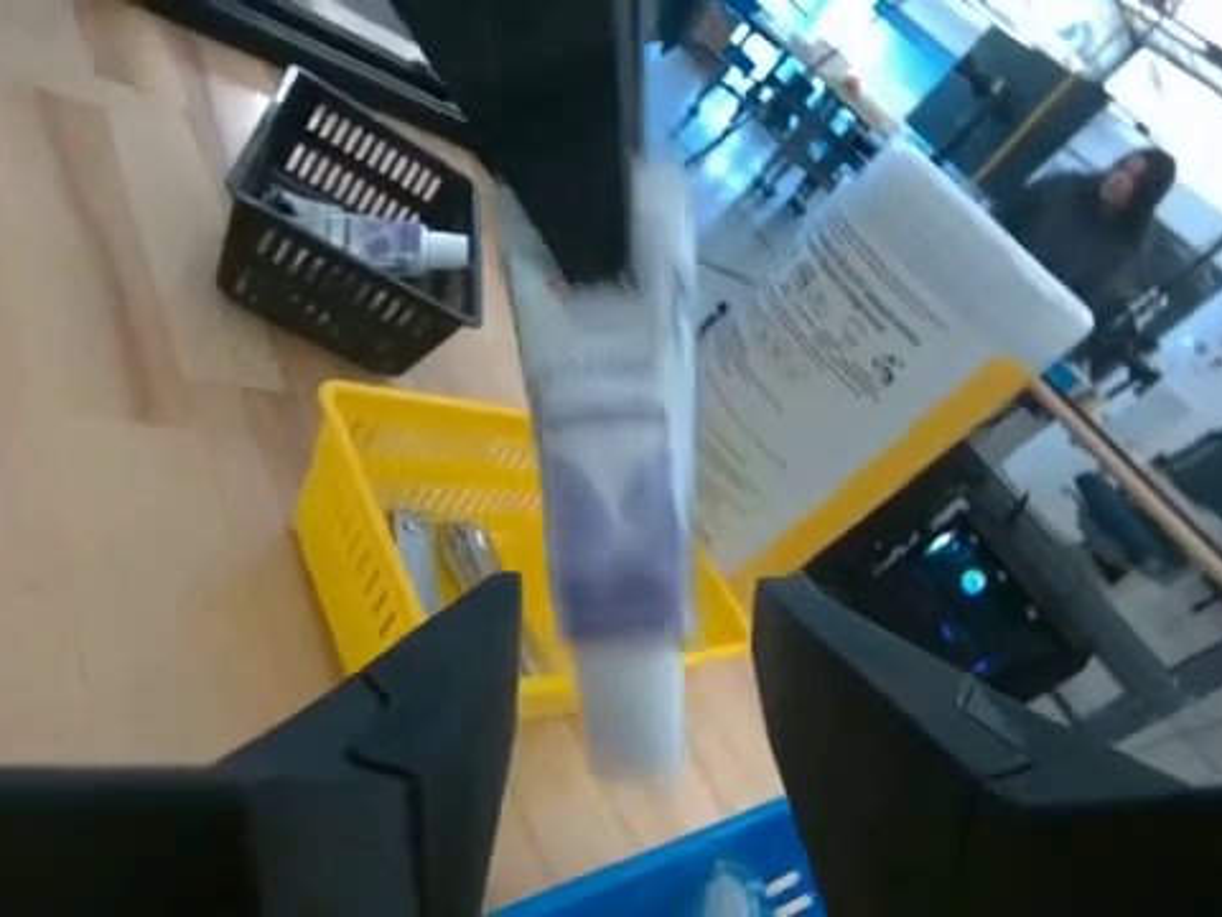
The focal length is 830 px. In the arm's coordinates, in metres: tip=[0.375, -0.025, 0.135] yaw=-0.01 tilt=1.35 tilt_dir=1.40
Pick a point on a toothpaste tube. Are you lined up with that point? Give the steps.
Toothpaste tube: at (609, 334)
Going straight down, the gripper lands: below the image
Gap right in the image ≈ -0.013 m
Gap up in the image ≈ 0.044 m
Image right, in the arm's axes = (cos(yaw), sin(yaw)) = (cos(-0.01), sin(-0.01)) = (1.000, -0.010)
Image up, in the arm's axes = (-sin(yaw), cos(yaw)) = (0.010, 1.000)
Move = gap right × image right + gap up × image up = -0.013 × (1.000, -0.010) + 0.044 × (0.010, 1.000) = (-0.013, 0.044) m
Goal = tip + move = (0.375, -0.025) + (-0.013, 0.044) = (0.362, 0.019) m
Length of the move = √((-0.013)² + 0.044²) = 0.046 m
Lined up (within 0.02 m)? 0.046 ≥ 0.02, so no
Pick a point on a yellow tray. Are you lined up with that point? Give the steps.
Yellow tray: at (421, 454)
Going straight down, the gripper lands: below the image
Gap right in the image ≈ 0.000 m
Gap up in the image ≈ 0.168 m
Image right, in the arm's axes = (cos(yaw), sin(yaw)) = (cos(-0.01), sin(-0.01)) = (1.000, -0.010)
Image up, in the arm's axes = (-sin(yaw), cos(yaw)) = (0.010, 1.000)
Move = gap right × image right + gap up × image up = 0.000 × (1.000, -0.010) + 0.168 × (0.010, 1.000) = (0.002, 0.168) m
Goal = tip + move = (0.375, -0.025) + (0.002, 0.168) = (0.377, 0.143) m
Length of the move = √(0.002² + 0.168²) = 0.168 m
Lined up (within 0.02 m)? 0.168 ≥ 0.02, so no
